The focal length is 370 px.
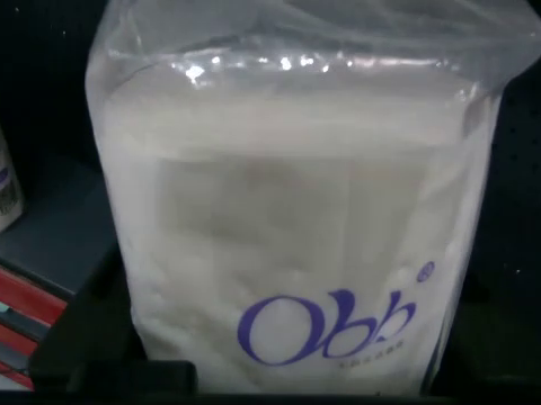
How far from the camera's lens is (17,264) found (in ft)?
1.121

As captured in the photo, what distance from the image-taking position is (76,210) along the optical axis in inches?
15.26

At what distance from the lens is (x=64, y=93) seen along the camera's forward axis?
393 mm

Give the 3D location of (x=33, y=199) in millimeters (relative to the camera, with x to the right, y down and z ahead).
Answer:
(-254, -3, 380)

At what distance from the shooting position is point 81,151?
0.421 metres

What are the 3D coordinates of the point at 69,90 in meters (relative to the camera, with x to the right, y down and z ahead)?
(-0.220, -0.122, 0.390)

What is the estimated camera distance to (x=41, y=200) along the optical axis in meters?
0.382

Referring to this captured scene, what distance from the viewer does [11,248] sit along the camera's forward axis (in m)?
0.348

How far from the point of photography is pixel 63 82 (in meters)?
0.388

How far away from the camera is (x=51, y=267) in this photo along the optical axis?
1.146 feet

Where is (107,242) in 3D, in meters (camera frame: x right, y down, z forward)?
(-0.172, 0.042, 0.380)

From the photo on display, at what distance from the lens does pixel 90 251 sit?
0.370 meters
